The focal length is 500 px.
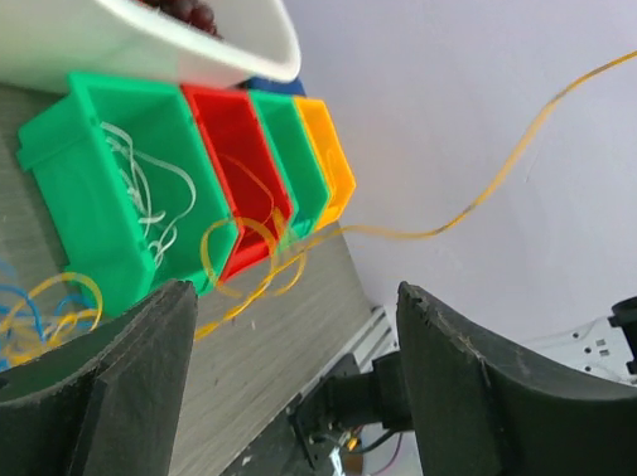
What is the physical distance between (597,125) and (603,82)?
0.063m

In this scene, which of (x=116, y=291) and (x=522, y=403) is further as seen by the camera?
(x=116, y=291)

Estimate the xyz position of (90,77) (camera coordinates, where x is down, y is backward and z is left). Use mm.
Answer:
(-107, -322, 152)

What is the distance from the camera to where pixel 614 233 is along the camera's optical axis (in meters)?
0.757

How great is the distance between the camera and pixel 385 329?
88.7 cm

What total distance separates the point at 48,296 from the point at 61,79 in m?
0.157

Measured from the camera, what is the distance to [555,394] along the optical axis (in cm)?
6.1

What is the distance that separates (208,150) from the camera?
42.2cm

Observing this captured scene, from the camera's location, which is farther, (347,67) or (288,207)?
(347,67)

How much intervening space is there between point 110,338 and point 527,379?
0.074 meters

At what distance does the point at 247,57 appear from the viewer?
0.390 m

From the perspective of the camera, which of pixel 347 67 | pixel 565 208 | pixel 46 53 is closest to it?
pixel 46 53

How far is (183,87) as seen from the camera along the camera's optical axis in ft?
1.374

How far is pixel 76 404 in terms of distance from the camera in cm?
7.0

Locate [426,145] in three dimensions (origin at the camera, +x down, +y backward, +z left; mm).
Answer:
(-157, -838, -183)

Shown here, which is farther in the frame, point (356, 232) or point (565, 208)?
point (356, 232)

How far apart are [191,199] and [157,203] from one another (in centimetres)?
3.5

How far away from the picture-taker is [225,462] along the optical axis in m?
0.438

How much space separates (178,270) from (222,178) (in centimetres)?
9.2

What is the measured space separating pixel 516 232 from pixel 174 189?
0.586 meters

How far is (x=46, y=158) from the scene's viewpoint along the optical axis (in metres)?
0.337

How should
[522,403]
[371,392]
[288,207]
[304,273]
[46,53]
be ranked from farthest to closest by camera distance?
1. [304,273]
2. [371,392]
3. [288,207]
4. [46,53]
5. [522,403]

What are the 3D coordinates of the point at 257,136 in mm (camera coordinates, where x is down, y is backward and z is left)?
(-108, -523, 64)
